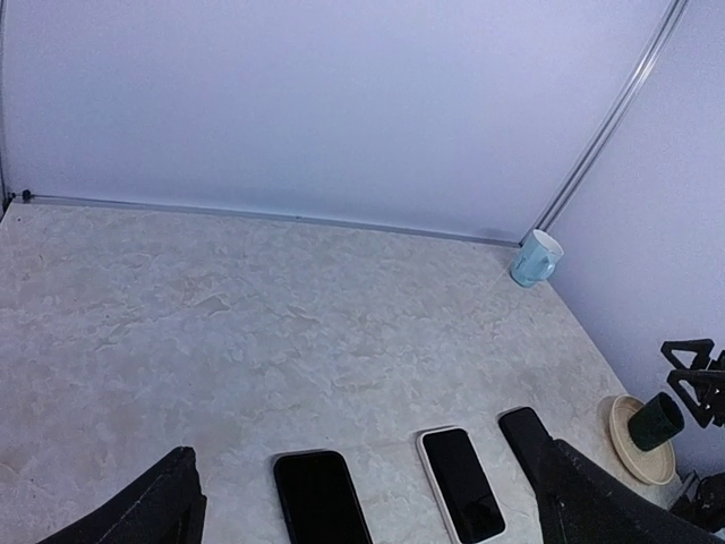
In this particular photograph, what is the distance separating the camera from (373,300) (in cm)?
61.0

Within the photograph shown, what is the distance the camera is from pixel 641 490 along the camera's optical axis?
50.3 centimetres

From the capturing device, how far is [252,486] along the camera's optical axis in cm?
33.7

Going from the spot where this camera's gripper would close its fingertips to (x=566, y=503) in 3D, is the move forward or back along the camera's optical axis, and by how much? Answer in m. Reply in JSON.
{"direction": "back", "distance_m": 0.017}

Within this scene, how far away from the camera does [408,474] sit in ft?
1.347

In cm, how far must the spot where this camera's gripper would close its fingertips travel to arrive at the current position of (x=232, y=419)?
33.5

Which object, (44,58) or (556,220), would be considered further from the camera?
(556,220)

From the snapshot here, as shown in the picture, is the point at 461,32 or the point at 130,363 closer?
the point at 130,363

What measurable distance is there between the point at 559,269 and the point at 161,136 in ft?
3.125

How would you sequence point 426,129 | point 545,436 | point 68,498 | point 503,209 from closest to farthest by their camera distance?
point 68,498
point 545,436
point 426,129
point 503,209

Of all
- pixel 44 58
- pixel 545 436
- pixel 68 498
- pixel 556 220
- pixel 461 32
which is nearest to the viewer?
pixel 68 498

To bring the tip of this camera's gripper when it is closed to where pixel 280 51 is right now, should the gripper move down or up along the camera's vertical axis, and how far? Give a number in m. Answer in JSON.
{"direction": "up", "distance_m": 0.355}

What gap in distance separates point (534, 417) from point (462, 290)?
0.907ft

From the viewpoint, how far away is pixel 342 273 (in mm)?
630

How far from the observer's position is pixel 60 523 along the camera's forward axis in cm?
22.6

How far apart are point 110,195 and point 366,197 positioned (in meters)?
0.451

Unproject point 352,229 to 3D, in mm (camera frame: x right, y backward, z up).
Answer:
(-20, -733, 79)

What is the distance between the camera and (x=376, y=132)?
0.642 m

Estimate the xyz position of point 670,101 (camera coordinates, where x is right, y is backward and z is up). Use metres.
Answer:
(0.706, -0.673, 0.395)

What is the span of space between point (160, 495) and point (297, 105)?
57.3 cm

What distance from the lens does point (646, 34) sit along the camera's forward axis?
2.132 feet

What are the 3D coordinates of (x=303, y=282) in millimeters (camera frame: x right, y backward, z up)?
(-89, -581, -15)

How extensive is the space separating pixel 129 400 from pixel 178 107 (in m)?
0.388

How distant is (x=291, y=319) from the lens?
1.705ft

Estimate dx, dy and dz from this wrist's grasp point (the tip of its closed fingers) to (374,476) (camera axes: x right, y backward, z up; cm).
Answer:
(1.0, -30.0, -16.9)

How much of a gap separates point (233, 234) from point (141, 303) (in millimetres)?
200

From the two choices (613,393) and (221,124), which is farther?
(613,393)
